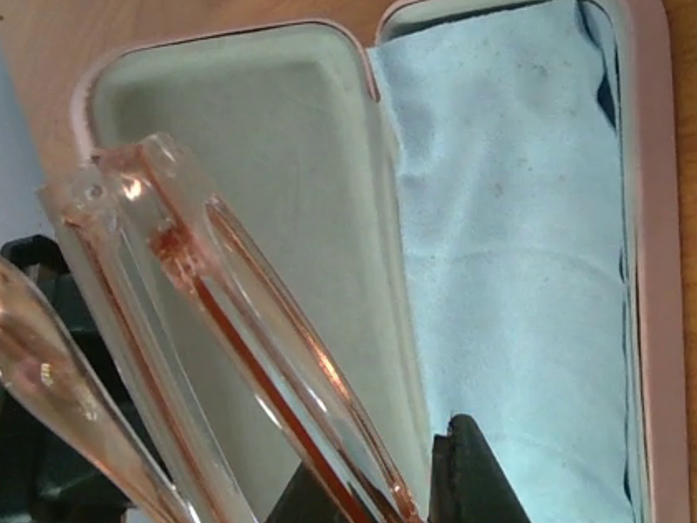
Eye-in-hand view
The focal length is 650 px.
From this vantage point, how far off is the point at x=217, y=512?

0.108m

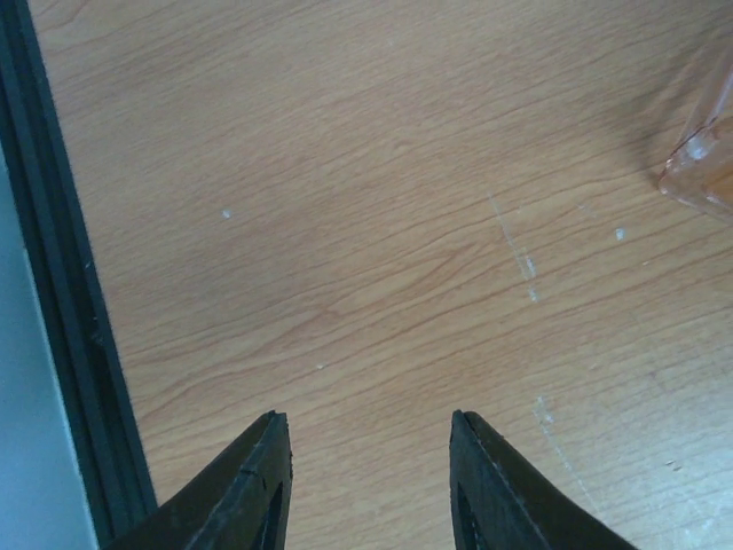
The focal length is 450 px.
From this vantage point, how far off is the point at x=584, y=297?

0.170m

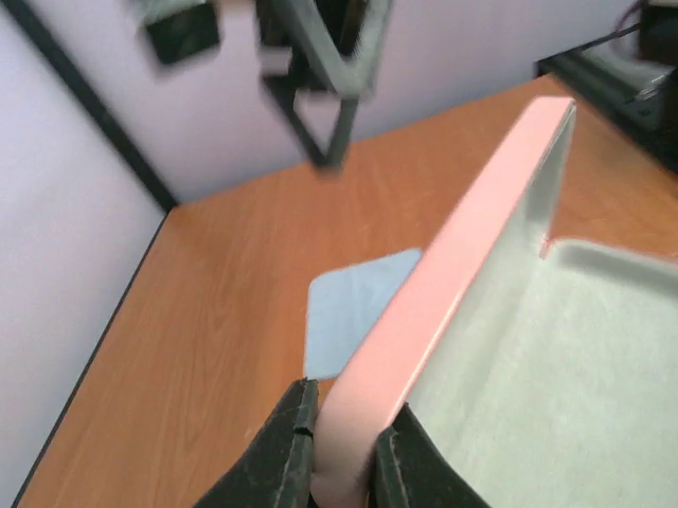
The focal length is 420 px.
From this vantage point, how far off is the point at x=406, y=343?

0.079m

